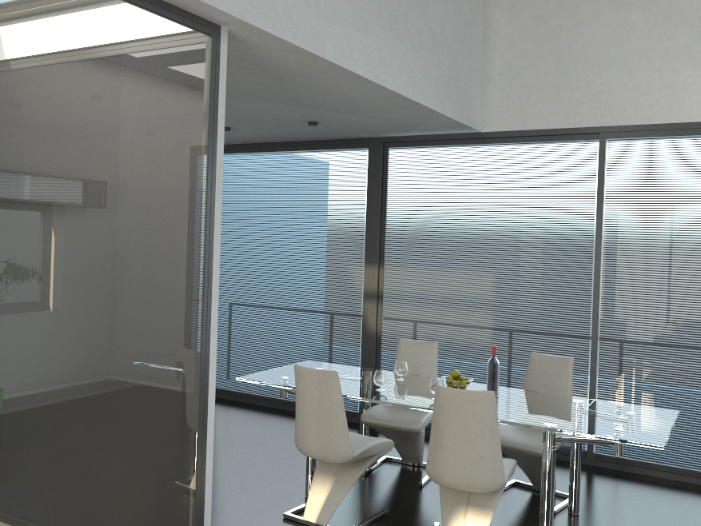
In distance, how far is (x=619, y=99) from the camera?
18.3 ft

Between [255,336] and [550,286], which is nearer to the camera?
[550,286]

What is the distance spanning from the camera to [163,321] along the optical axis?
307cm

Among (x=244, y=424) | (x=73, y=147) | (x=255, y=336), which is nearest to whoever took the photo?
(x=73, y=147)

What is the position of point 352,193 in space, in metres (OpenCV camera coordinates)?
(0.01, -0.67, 6.78)

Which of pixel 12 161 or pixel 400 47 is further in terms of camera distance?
pixel 400 47

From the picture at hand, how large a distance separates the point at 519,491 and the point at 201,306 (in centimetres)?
293

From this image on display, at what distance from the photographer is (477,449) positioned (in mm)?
3772

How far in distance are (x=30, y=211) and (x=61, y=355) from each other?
55cm

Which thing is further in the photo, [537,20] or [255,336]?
[255,336]

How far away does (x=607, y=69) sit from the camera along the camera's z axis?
563cm

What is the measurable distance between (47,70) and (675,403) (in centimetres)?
491

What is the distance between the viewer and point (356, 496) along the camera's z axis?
189 inches

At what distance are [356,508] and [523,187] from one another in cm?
296

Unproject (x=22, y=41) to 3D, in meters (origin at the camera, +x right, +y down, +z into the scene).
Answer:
(-1.13, -0.76, 2.40)

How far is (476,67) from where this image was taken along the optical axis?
5.96m

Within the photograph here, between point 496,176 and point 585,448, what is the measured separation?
235 cm

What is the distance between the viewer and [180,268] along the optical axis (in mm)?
3144

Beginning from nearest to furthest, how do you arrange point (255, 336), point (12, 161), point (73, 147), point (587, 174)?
point (12, 161), point (73, 147), point (587, 174), point (255, 336)

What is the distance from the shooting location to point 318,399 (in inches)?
165

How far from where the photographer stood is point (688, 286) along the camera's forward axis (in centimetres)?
537

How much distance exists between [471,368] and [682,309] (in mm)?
1745

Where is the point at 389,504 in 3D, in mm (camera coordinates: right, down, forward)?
(256, 1581, 4691)
